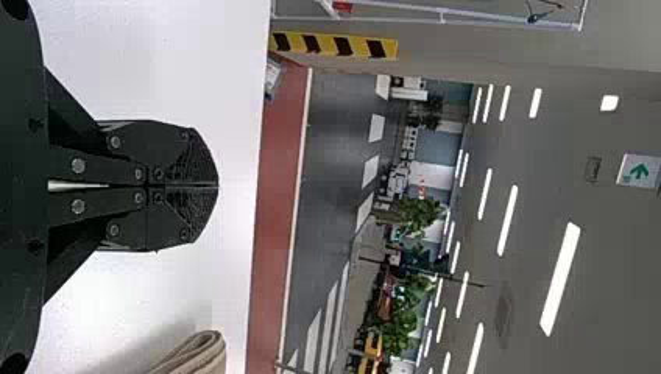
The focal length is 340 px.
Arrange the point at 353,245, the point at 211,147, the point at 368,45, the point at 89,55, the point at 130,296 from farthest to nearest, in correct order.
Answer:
the point at 353,245 → the point at 368,45 → the point at 211,147 → the point at 130,296 → the point at 89,55

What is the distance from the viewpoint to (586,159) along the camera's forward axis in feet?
11.495

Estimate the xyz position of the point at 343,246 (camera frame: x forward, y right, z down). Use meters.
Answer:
(5.835, 0.225, 1.061)

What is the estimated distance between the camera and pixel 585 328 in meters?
2.977

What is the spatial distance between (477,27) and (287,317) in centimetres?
314.7

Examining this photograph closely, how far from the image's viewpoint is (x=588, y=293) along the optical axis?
118.96 inches

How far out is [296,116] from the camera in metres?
2.852

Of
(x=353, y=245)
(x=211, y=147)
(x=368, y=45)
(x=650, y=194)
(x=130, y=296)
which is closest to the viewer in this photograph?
(x=130, y=296)

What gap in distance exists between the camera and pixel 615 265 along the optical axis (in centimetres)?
273.2

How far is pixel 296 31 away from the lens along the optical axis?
1.927 metres

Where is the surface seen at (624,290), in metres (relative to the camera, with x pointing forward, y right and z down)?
(2.564, 2.252, 0.807)

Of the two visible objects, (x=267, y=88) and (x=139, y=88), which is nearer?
(x=139, y=88)

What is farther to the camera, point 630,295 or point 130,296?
point 630,295

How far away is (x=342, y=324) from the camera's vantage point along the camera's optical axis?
22.267ft

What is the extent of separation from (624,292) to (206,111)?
337.2 centimetres

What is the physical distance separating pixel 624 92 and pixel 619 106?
1398 mm

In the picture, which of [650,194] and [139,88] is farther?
[650,194]

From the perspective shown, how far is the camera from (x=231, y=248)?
1.448 feet

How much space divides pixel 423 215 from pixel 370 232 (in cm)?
177.8

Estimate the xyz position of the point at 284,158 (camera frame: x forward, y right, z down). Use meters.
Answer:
(2.784, -0.380, -0.226)

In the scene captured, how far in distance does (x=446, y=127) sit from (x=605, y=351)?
1137.2cm

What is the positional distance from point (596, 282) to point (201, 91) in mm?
3723

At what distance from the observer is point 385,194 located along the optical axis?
948.1cm
